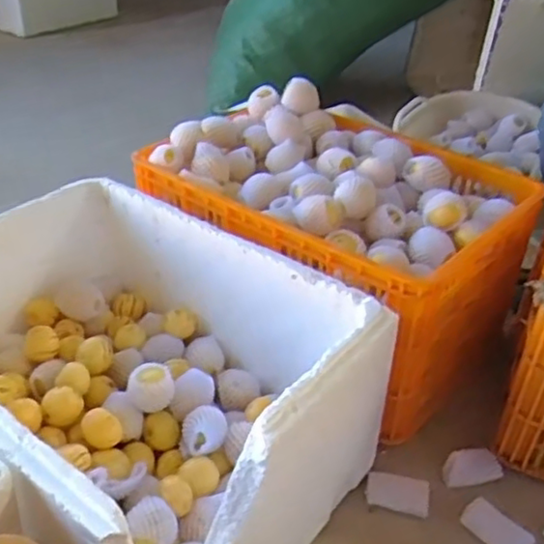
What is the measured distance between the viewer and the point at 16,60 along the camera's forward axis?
2.52 metres

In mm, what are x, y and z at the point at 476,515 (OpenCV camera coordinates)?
(280, 334, 921)

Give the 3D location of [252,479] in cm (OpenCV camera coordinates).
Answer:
(-2.0, 20.8, 66.7)

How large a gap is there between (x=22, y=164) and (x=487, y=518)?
5.288 ft

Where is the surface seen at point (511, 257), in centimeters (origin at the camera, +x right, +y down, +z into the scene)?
(38.6, -2.4, 107.3)

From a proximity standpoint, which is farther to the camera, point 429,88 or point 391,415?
point 429,88

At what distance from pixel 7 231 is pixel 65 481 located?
495mm

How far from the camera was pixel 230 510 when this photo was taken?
2.215 ft

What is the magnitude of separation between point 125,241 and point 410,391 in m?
0.52

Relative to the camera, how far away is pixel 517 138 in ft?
5.75

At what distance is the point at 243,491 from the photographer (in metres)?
0.67

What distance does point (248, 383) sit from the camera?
1028mm

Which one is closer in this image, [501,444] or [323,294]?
[323,294]

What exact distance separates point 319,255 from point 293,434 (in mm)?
318

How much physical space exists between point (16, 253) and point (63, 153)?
3.527 feet

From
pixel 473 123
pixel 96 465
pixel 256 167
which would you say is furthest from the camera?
pixel 473 123

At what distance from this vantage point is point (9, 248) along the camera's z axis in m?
0.99

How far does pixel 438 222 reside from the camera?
1023 millimetres

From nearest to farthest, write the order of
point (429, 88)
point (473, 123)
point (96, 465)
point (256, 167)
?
1. point (96, 465)
2. point (256, 167)
3. point (473, 123)
4. point (429, 88)

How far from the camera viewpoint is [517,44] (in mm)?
1752

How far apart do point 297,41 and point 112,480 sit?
55.28 inches

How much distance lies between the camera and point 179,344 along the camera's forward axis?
3.378 ft

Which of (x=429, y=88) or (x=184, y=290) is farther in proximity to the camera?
(x=429, y=88)
